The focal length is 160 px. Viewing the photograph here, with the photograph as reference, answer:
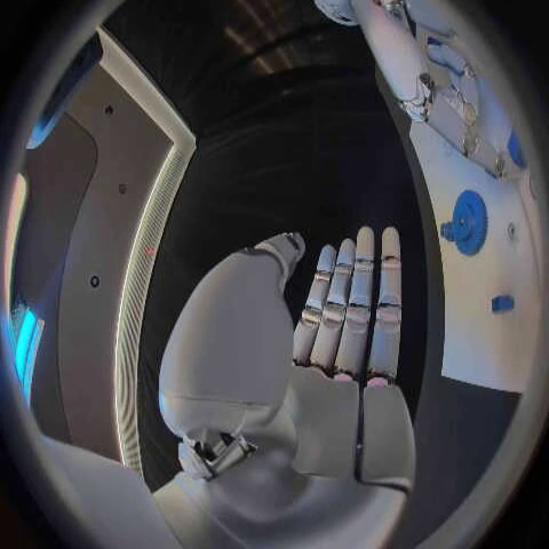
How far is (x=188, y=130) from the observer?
1.090 m

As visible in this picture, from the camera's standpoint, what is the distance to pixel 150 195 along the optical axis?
36.27 inches

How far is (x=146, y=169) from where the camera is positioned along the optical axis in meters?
0.856

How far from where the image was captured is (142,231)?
2.847ft

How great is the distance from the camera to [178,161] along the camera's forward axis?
1040 millimetres

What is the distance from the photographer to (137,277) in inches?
32.89

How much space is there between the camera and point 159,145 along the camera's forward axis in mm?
900

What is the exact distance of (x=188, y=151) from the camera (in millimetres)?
1096
